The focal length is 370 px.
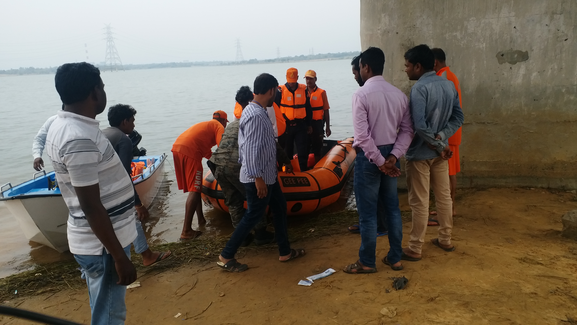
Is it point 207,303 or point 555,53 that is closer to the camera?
point 207,303

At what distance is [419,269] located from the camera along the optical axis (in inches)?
112

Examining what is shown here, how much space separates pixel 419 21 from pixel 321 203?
2.63 metres

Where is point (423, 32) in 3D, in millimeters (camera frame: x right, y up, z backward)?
(1701, 1636, -4629)

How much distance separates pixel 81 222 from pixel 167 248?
2566 millimetres

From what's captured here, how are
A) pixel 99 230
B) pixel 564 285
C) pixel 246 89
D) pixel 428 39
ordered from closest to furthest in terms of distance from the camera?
pixel 99 230, pixel 564 285, pixel 246 89, pixel 428 39

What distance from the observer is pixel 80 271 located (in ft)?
11.9

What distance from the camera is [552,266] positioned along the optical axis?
2723 millimetres

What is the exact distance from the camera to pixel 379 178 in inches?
105

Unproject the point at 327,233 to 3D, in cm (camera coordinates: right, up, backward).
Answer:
(43, -79, -407)

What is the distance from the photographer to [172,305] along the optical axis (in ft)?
9.55

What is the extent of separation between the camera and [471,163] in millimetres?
4898

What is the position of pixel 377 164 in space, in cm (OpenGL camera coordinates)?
(62, -1, -256)

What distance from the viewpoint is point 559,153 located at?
14.9 feet

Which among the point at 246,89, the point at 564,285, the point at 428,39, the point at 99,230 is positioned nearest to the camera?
the point at 99,230

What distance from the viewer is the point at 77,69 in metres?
1.62

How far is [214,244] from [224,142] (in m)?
1.21

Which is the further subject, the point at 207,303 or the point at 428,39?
the point at 428,39

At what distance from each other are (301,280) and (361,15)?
3763 millimetres

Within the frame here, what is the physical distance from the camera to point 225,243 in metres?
4.03

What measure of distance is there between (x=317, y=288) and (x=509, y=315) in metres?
1.26

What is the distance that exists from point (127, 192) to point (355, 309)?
1.63 metres

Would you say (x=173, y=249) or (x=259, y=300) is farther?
(x=173, y=249)
